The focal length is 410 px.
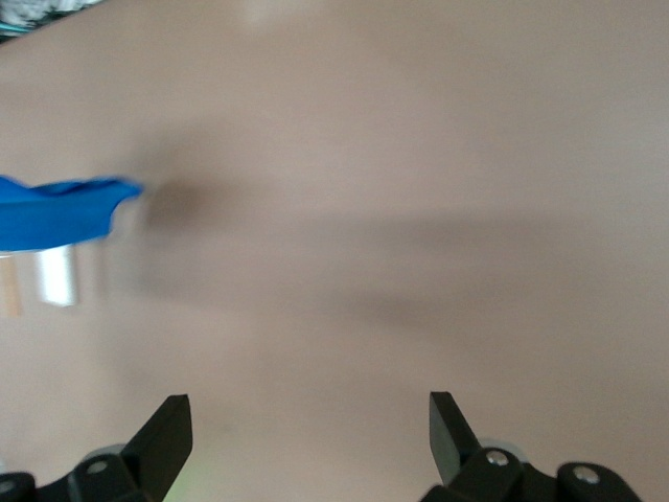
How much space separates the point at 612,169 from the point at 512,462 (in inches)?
12.21

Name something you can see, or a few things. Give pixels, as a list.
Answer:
- towel (56, 208)

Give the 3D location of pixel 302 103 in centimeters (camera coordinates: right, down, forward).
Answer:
(-3.9, -17.0, 45.9)

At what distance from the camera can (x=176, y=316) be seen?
623 mm

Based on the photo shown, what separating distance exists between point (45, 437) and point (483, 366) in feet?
3.232

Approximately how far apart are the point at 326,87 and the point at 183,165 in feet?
0.832

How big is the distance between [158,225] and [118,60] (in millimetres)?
257

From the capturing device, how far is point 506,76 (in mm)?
358

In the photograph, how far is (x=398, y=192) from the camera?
0.420 m

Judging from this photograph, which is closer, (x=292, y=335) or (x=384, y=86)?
(x=384, y=86)

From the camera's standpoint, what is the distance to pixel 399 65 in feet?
1.319

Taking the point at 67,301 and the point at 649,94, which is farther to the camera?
the point at 67,301

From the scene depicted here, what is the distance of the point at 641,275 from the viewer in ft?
1.062

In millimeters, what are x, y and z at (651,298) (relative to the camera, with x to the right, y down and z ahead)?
(253, 37, 322)

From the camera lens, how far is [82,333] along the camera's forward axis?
2.501 feet

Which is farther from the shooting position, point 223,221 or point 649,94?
point 223,221

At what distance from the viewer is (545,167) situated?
1.147 ft

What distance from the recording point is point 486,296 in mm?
387
